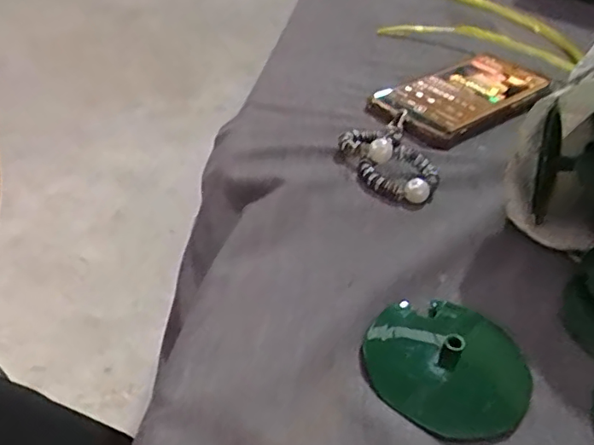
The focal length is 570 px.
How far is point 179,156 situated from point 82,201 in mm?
273

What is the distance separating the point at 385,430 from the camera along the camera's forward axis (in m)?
0.242

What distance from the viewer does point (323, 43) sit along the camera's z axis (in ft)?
1.915

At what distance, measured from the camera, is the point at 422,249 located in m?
0.330

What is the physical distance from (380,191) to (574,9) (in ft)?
2.009

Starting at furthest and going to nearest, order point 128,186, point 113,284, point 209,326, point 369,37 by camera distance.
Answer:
point 128,186
point 113,284
point 369,37
point 209,326

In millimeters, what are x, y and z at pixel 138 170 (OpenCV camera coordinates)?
(-412, -134, 1491)

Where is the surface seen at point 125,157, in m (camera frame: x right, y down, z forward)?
(-0.456, -0.174, 1.530)

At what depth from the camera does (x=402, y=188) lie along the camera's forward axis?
0.363 metres

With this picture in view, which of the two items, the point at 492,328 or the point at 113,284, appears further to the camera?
the point at 113,284

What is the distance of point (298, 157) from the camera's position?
0.388 metres

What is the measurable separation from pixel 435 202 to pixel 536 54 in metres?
0.288

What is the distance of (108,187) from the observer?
1.432 metres

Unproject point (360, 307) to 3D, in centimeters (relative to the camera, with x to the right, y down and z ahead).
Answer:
(3.2, 4.3, 29.2)

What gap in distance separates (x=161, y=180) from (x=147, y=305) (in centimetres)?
40.9

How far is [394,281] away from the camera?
30.9cm

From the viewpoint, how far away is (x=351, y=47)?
57.1cm

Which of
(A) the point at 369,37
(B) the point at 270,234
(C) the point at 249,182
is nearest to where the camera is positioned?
(B) the point at 270,234

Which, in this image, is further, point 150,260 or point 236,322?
point 150,260

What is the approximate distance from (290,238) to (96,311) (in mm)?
950

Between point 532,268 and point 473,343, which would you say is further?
point 532,268

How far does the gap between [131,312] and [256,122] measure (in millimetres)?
835

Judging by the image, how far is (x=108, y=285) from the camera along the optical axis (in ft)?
3.963
